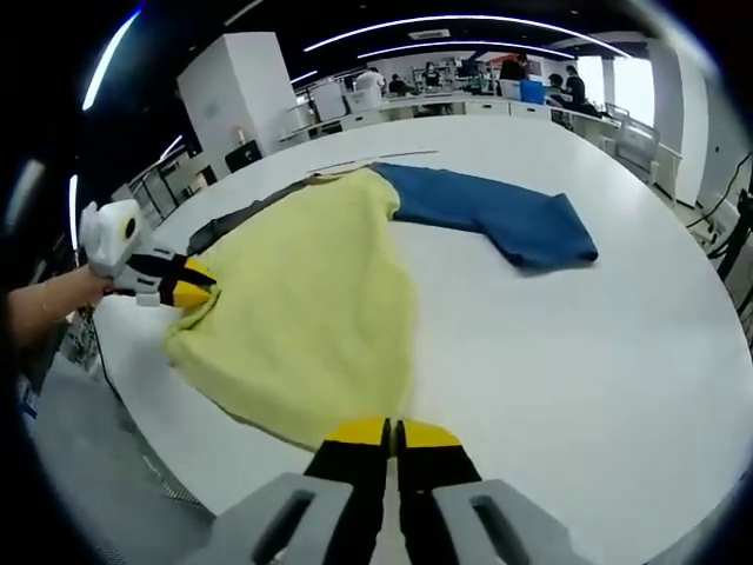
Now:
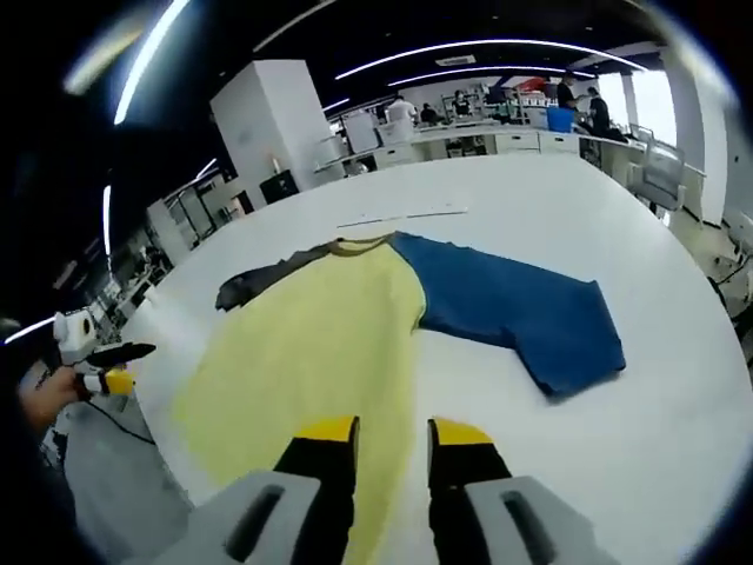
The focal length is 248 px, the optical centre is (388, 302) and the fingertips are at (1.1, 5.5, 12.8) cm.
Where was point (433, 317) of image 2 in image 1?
[407, 212]
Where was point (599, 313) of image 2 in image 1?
[568, 216]
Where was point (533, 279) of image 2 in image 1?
[503, 191]
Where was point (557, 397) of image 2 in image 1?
[528, 271]
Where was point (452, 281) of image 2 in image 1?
[426, 190]
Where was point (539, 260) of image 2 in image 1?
[510, 181]
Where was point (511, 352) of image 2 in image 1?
[482, 236]
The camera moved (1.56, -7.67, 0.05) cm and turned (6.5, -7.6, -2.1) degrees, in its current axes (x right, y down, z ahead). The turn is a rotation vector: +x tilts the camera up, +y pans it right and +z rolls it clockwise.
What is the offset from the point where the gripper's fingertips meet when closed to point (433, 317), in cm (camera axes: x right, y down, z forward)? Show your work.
In image 1: (407, 212)
Lens distortion: small
Corrected for the turn = (407, 212) rotated by (-6.5, 7.6, 2.1) degrees = (442, 243)
Shift in y = 243 - 317 = -74 px
Pixels from centre = 243 - 302 = -59 px
Depth = (focal length * move down - pixels from centre * move ahead) / shift = (248 * (-7.67) - (-59) * 0.05) / (-74) = (-1902.16 - (-2.95)) / (-74) = -1899.21 / (-74) = 25.7 cm
Right of the camera = (x - centre x) * depth / focal length = (433 - 388) * 25.7 / 248 = 4.7 cm
Down from the camera = (y - centre y) * depth / focal length = (317 - 302) * 25.7 / 248 = 1.6 cm
Offset = (right, down, depth) - fingertips = (4.7, 1.6, 25.7) - (1.1, 5.5, 12.8) = (3.6, -3.9, 12.9) cm
Would the fingertips close on that exact spot? no
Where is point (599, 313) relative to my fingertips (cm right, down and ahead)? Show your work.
In image 1: (568, 216)
Lens distortion: too large to triangulate
Estimated depth ≈ 17.9 cm
Right of the camera ≈ 20.8 cm
Down from the camera ≈ 1.1 cm
Offset = (right, down, depth) - fingertips = (20.8, 1.1, 17.9) - (1.1, 5.5, 12.8) = (19.7, -4.4, 5.1) cm
Would the fingertips close on that exact spot? no
